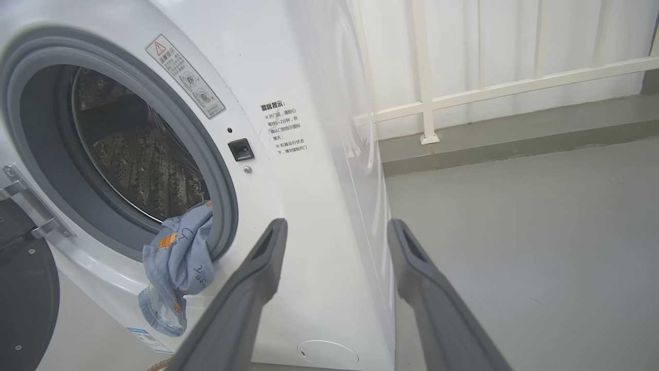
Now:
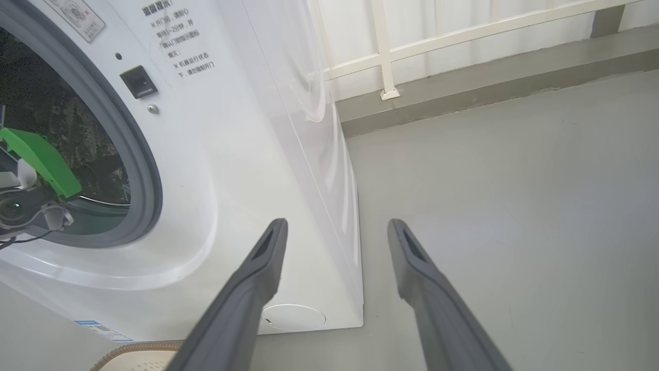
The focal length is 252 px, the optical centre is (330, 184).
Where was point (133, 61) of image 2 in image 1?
[240, 135]
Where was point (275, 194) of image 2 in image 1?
[335, 245]
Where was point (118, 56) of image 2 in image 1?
[229, 130]
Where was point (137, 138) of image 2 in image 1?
[228, 187]
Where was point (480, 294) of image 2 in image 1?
[515, 355]
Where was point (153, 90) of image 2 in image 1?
[251, 157]
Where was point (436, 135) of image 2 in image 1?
[475, 183]
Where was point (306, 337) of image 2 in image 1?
out of view
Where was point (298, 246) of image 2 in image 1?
[346, 290]
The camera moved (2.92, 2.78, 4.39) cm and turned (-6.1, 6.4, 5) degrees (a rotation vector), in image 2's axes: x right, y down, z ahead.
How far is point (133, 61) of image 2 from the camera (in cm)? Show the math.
In image 1: (240, 135)
Lens distortion: too large to triangulate
Depth ≈ 17.9 cm
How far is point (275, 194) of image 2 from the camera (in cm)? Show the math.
In image 1: (335, 245)
Lens distortion: small
With the camera's turn undone = (335, 245) rotated by (6.1, -6.4, -5) degrees = (311, 218)
Shift in x = 311 - 275 = 36 px
Pixels from centre = 311 - 330 = -19 px
Depth = (focal length * move right - pixels from centre * move ahead) / shift = (252 * 2.92 - (-19) * 4.39) / 36 = (735.84 - (-83.41)) / 36 = 819.25 / 36 = 22.8 cm
